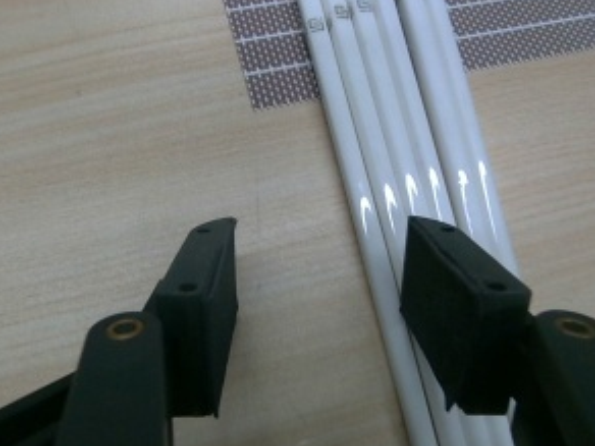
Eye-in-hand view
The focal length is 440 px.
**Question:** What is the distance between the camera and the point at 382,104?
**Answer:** 129 millimetres from the camera.

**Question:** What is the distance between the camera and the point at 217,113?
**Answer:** 129 millimetres from the camera.

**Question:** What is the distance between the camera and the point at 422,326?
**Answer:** 86 millimetres from the camera.

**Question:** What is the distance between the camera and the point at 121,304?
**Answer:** 108 millimetres from the camera.

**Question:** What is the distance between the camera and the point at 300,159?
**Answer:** 126 millimetres from the camera.

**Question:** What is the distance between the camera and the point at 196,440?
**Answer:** 100 millimetres from the camera.

